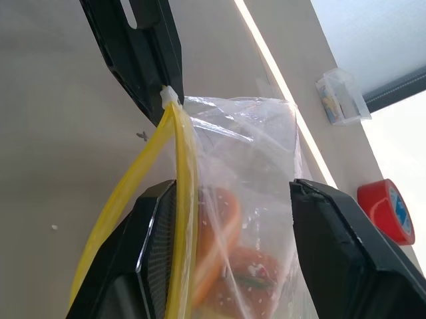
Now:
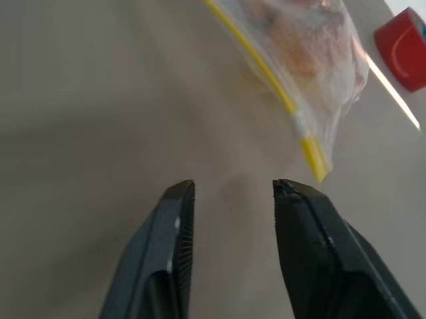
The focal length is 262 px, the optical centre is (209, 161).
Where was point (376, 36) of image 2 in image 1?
[358, 192]
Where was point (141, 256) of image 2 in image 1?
on the gripper
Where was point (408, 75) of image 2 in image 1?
hidden
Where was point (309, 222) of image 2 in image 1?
on the gripper
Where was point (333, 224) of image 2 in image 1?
on the gripper
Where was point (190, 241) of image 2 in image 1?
on the gripper
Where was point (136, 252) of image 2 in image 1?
on the gripper
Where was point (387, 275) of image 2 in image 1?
on the gripper
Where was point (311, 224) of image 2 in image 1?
on the gripper
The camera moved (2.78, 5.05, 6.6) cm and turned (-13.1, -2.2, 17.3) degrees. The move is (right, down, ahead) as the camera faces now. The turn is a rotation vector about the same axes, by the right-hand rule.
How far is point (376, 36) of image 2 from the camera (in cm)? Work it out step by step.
In image 1: (358, 192)
Lens distortion: too large to triangulate
Depth: about 37.5 cm
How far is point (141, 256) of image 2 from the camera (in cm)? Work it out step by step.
In image 1: it moves with the camera, so can't triangulate
Depth: about 6.1 cm
